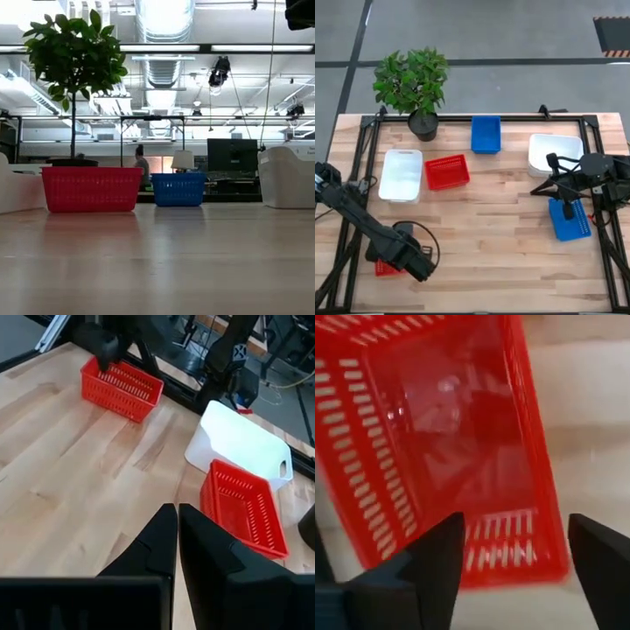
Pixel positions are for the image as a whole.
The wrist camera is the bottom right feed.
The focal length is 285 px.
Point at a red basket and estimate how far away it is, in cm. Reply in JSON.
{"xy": [419, 429], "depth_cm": 20.4}
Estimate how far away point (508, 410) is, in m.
0.190
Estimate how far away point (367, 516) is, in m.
0.174
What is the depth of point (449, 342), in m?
0.178
